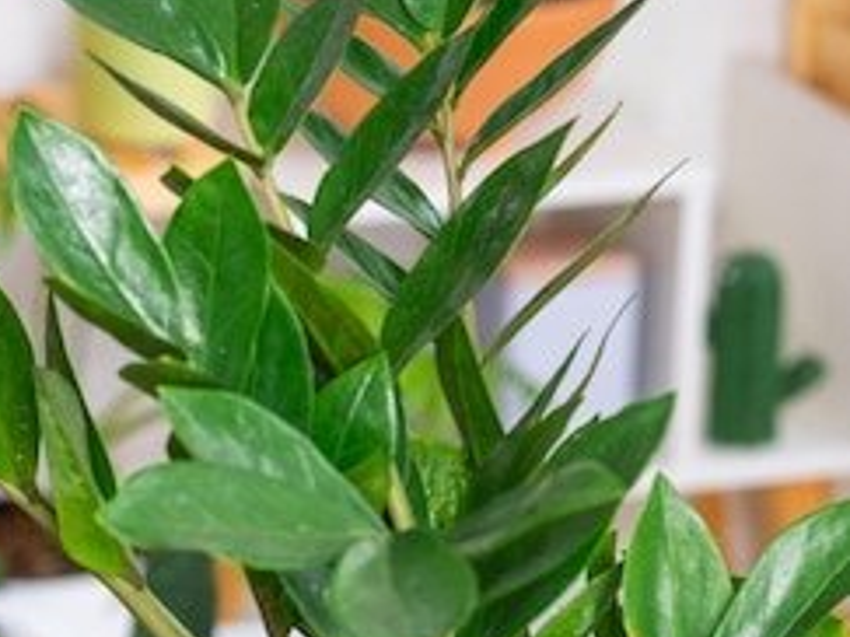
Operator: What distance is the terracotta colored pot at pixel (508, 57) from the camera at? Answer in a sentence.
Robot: In this image, the depth of the terracotta colored pot at pixel (508, 57) is roughly 251 cm.
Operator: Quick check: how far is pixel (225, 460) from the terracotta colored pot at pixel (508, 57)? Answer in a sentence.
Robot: The distance of pixel (225, 460) from the terracotta colored pot at pixel (508, 57) is about 121 cm.
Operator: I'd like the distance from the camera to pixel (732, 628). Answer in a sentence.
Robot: The depth of pixel (732, 628) is 141 cm.
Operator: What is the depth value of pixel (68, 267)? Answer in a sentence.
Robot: The distance between the lens and pixel (68, 267) is 137 cm.
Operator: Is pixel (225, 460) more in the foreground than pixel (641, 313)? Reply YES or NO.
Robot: YES
